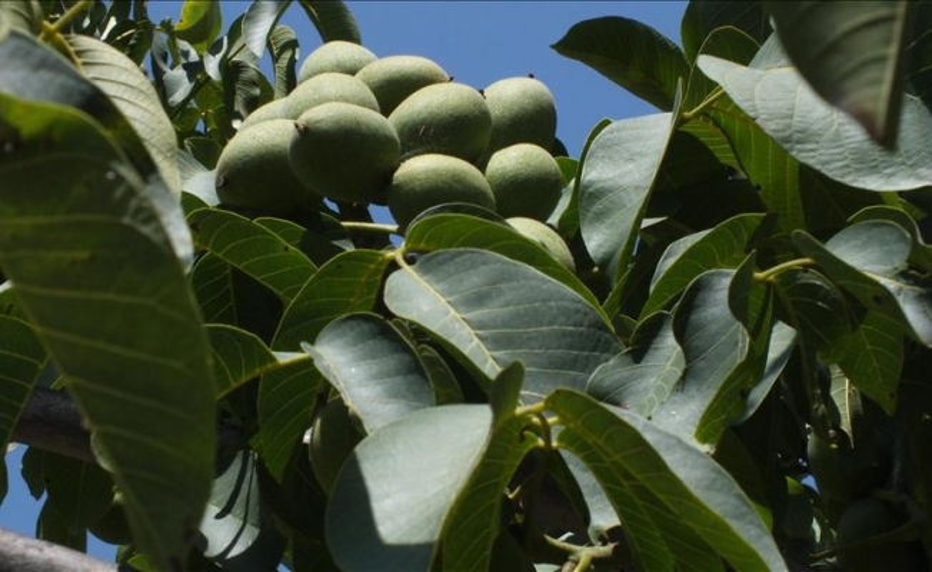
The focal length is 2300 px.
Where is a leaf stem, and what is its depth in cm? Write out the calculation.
Position in the image: (782, 269)
Edge pixels: (754, 278), (814, 260)
Size in the image = √((814 - 754)² + (278 - 260)²) = 63 px
Actual size ≈ 2.6 cm
Distance = focal length × actual size / size in the image = 2300 × 2.6 / 63 = 94.9 cm
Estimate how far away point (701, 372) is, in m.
0.923
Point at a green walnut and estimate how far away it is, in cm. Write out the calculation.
Position in the image: (345, 152)
Edge pixels: (295, 129), (390, 175)
Size in the image = √((390 - 295)² + (175 - 129)²) = 106 px
Actual size ≈ 4.8 cm
Distance = focal length × actual size / size in the image = 2300 × 4.8 / 106 = 104.2 cm
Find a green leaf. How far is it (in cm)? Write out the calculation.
Position in the image: (502, 318)
Edge pixels: (390, 275), (608, 358)
Size in the image = √((608 - 390)² + (358 - 275)²) = 233 px
Actual size ≈ 9.1 cm
Distance = focal length × actual size / size in the image = 2300 × 9.1 / 233 = 89.8 cm
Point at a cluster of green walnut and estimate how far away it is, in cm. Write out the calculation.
Position in the image: (399, 142)
Edge pixels: (239, 133), (551, 153)
Size in the image = √((551 - 239)² + (153 - 133)²) = 313 px
Actual size ≈ 14.7 cm
Distance = focal length × actual size / size in the image = 2300 × 14.7 / 313 = 108.0 cm
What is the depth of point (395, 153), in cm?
106.2
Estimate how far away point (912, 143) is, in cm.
98.3
